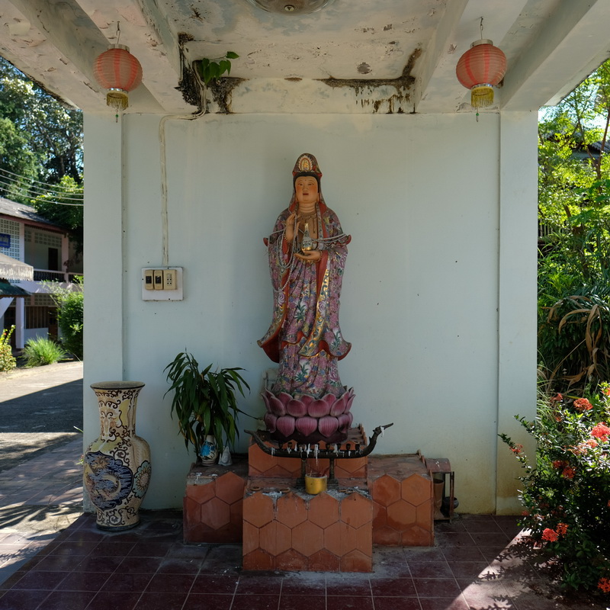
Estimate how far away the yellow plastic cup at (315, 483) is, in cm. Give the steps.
Edges: (304, 484), (327, 484)
Actual size ≈ 14.4 cm
Apparent size = 327 - 304 = 23 px
Focal length ≈ 540 px
Depth = focal length * actual size / apparent size = 540 * 14.4 / 23 = 338.1 cm
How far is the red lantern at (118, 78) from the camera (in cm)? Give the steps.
Edges: (118, 46), (118, 110)
Actual size ≈ 36.5 cm
Apparent size = 110 - 46 = 64 px
Depth = focal length * actual size / apparent size = 540 * 36.5 / 64 = 308.0 cm
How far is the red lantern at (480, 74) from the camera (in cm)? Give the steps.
Edges: (480, 40), (480, 108)
Actual size ≈ 38.5 cm
Apparent size = 108 - 40 = 68 px
Depth = focal length * actual size / apparent size = 540 * 38.5 / 68 = 305.7 cm
